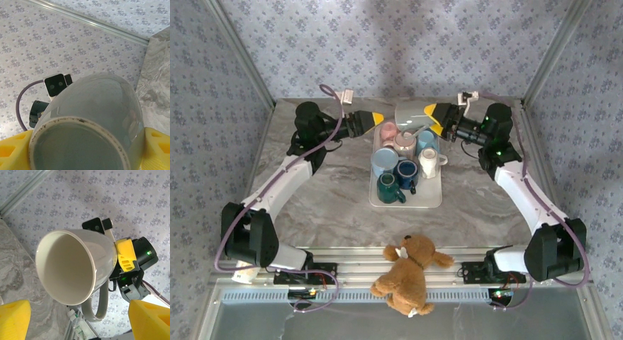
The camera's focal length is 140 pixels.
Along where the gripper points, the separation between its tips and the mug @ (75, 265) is 9.6 cm.
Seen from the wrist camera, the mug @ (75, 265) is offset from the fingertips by 0.5 cm to the left.
